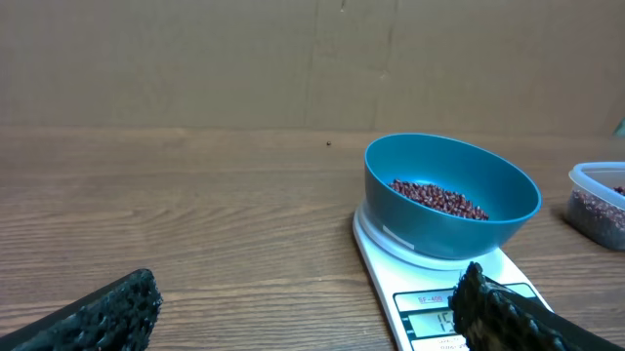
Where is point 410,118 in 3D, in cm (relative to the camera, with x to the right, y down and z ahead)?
(20.7, -12.4, 67.4)

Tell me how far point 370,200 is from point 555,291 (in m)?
0.220

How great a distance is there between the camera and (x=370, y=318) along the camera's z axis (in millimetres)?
279

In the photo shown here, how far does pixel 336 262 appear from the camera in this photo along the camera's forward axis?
1.087 ft

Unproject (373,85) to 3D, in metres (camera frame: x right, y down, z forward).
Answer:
(0.118, -0.179, 0.622)

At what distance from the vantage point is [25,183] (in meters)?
0.392

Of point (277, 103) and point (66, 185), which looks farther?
point (277, 103)

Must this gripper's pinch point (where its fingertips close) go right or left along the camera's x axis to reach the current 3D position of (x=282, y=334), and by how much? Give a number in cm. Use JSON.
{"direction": "left", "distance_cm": 2.4}

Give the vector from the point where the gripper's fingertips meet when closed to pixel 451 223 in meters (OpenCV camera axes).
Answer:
(0.111, 0.004, 0.156)

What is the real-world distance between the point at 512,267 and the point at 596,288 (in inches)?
4.22

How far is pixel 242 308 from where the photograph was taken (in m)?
0.274

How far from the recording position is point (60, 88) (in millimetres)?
514

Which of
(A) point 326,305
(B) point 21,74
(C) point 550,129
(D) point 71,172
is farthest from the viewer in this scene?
(C) point 550,129

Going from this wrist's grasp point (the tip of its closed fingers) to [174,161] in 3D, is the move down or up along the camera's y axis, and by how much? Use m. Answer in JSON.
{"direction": "up", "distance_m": 0.057}

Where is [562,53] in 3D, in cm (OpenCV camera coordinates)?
(53.2, -26.4, 66.9)

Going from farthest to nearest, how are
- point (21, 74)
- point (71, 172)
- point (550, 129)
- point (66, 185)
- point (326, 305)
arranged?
1. point (550, 129)
2. point (21, 74)
3. point (71, 172)
4. point (66, 185)
5. point (326, 305)

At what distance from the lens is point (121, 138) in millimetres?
520

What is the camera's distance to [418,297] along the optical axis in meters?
0.279

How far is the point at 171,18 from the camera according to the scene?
49.9 cm

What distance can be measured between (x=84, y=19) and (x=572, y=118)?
3.360 ft

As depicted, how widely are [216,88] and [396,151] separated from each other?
13.92 inches

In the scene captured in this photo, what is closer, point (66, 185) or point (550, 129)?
point (66, 185)

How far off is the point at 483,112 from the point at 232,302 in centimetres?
67.2

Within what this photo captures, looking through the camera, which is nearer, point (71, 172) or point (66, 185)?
point (66, 185)

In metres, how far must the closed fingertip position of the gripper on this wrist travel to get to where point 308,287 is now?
0.219

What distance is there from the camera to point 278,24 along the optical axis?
53.5 centimetres

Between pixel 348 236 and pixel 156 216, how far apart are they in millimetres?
223
